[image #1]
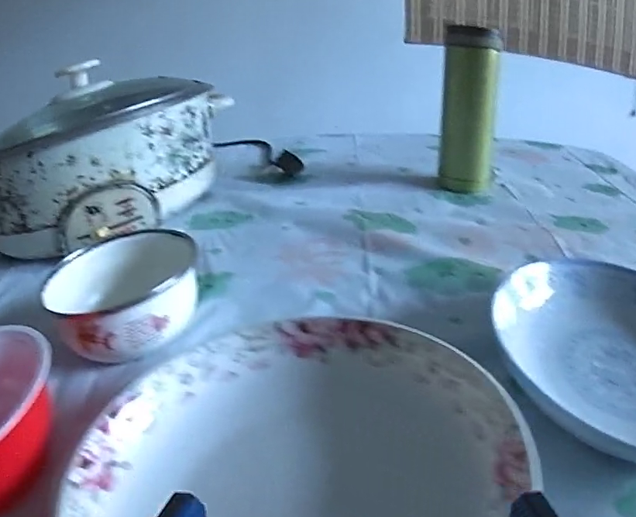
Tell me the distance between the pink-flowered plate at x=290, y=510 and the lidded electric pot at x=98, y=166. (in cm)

Approximately 33.6 cm

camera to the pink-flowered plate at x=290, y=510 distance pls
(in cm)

Approximately 16.9 cm

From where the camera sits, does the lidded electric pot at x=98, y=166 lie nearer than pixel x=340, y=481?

Nope

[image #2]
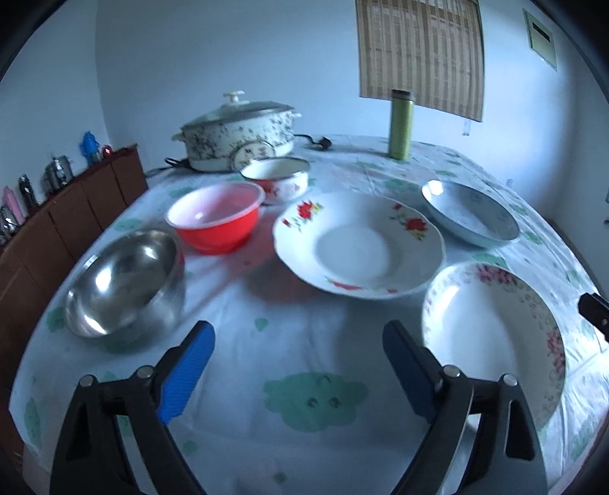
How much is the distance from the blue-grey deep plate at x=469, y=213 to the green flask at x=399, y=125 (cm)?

Approximately 30.3 cm

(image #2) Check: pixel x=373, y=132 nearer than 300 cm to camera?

Yep

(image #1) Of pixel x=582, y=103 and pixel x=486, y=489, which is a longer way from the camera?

Pixel x=582, y=103

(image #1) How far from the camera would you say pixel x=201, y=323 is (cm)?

Approximately 29.8 cm

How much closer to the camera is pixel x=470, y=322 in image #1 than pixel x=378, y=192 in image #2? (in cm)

7.8 cm

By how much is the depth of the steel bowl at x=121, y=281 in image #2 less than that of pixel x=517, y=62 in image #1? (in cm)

147.2 cm

